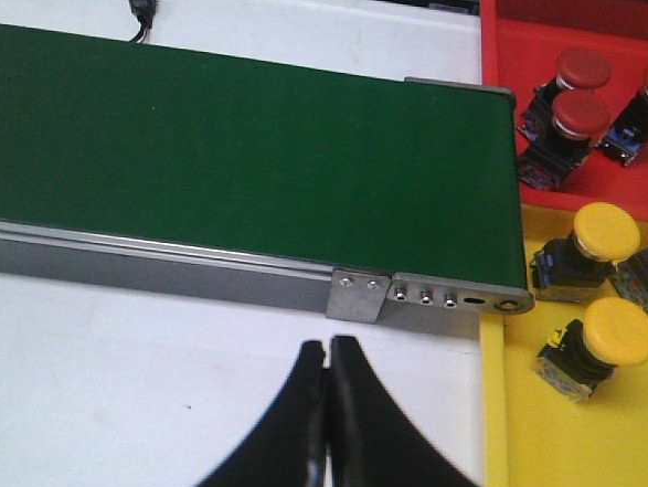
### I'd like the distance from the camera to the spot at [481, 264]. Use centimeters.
30.5

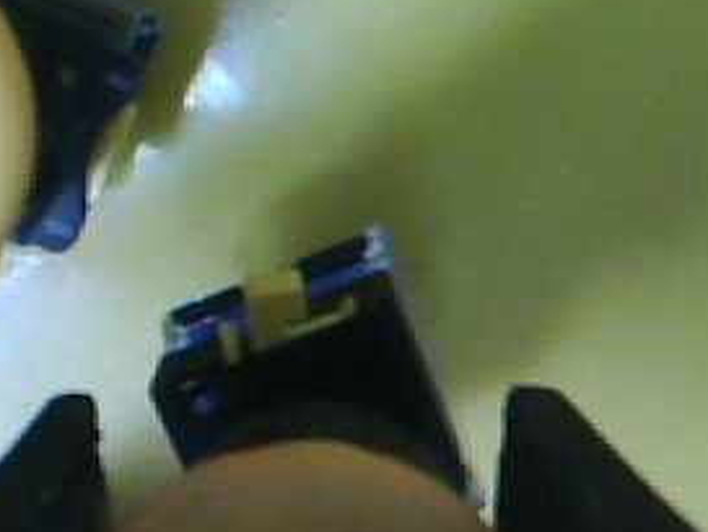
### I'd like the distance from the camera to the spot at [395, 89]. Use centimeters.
18.1

